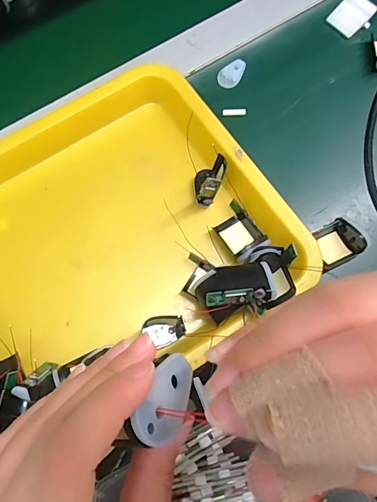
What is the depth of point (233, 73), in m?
0.419
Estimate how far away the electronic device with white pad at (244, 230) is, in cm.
36.2
